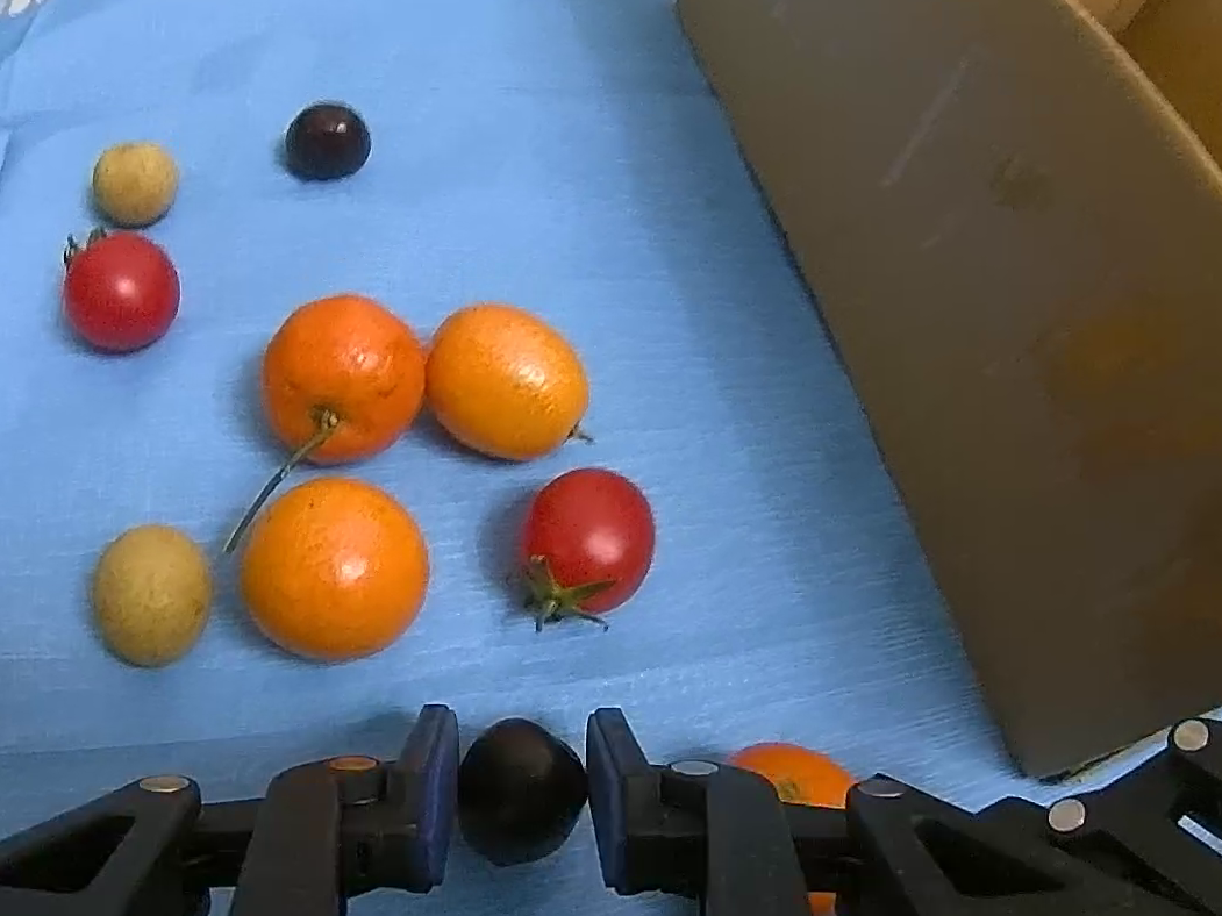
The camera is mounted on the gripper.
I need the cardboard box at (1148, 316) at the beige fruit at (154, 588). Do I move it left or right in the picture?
Left.
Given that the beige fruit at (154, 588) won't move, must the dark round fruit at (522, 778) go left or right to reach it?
Left.
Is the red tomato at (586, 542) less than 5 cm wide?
Yes.
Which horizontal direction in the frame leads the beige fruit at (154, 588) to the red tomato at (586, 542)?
Right.
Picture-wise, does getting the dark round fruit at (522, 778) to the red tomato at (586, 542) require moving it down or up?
Up.
